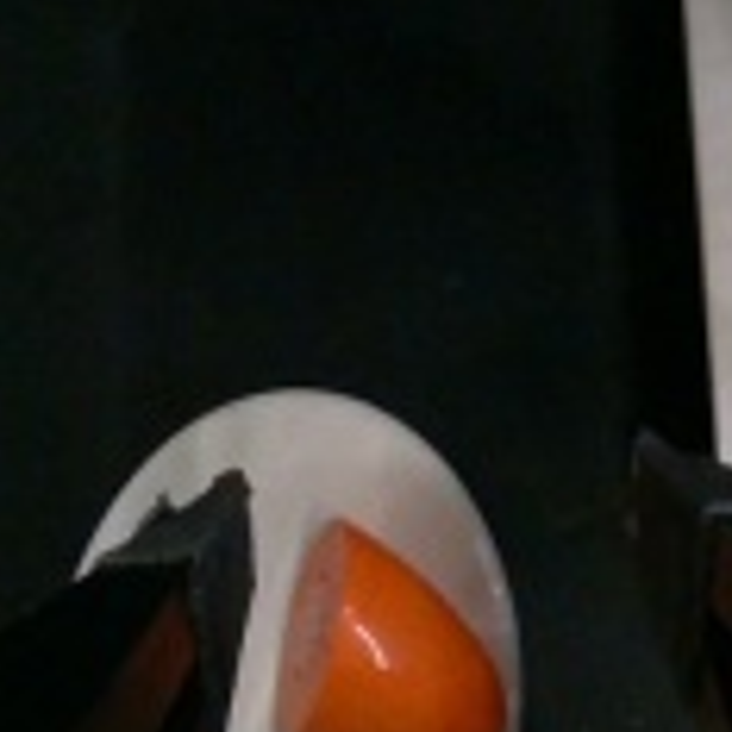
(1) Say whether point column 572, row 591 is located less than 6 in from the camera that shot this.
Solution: nope
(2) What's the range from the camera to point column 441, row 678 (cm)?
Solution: Roughly 18.6 cm from the viewpoint.
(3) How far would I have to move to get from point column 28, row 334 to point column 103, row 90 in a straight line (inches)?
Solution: My estimate is 2.2 in.
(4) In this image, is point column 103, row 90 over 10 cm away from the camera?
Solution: yep
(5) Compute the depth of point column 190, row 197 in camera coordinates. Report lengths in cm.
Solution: 24.9 cm, roughly.
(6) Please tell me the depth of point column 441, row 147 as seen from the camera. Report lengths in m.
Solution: 0.242 m, roughly.
